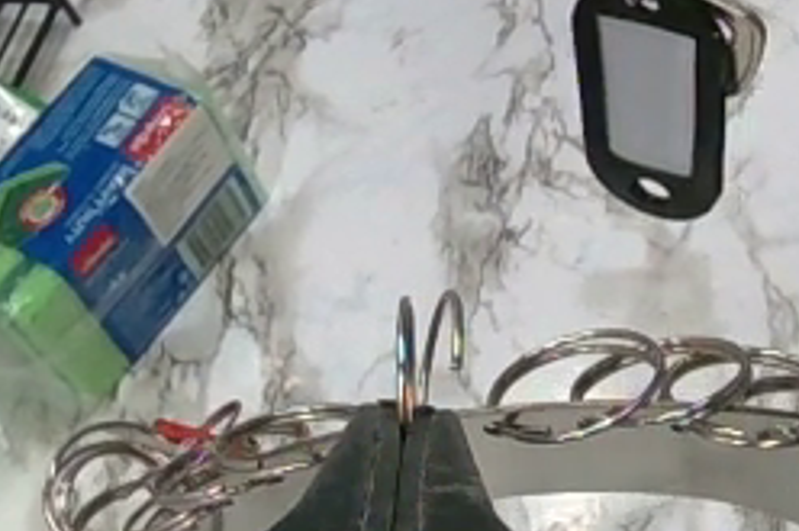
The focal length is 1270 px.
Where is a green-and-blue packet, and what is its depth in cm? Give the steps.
Pixel: (104, 217)
Opposite edges: (10, 329), (204, 96)
Apparent span = sqrt((204 - 10)^2 + (329 - 96)^2) = 303 px
Actual span: about 11.7 cm
Depth = focal length * actual span / apparent span = 1270 * 11.7 / 303 = 49.0 cm
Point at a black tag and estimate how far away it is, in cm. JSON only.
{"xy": [649, 91], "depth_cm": 18.0}
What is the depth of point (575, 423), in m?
0.155
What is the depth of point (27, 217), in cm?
48.9
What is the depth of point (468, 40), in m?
0.595
